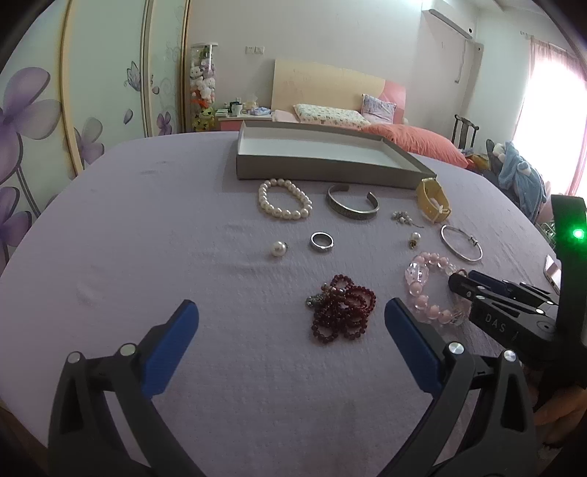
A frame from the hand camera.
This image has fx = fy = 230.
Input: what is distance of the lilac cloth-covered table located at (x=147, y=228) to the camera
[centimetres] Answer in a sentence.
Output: Relative to the camera, the lilac cloth-covered table located at (x=147, y=228) sits at a depth of 19.6 centimetres.
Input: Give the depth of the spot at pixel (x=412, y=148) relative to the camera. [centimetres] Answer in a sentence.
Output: The camera sees the spot at pixel (x=412, y=148) at a depth of 114.8 centimetres.
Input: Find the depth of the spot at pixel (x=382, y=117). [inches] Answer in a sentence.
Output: The depth of the spot at pixel (x=382, y=117) is 77.8 inches.
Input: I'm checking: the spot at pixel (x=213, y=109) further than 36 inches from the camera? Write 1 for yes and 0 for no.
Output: 1
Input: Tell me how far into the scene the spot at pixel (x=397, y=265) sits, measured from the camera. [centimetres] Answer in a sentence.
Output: The spot at pixel (x=397, y=265) has a depth from the camera of 19.9 centimetres.
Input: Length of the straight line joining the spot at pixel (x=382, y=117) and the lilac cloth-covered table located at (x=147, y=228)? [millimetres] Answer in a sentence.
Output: The estimated distance from the lilac cloth-covered table located at (x=147, y=228) to the spot at pixel (x=382, y=117) is 2439 millimetres.
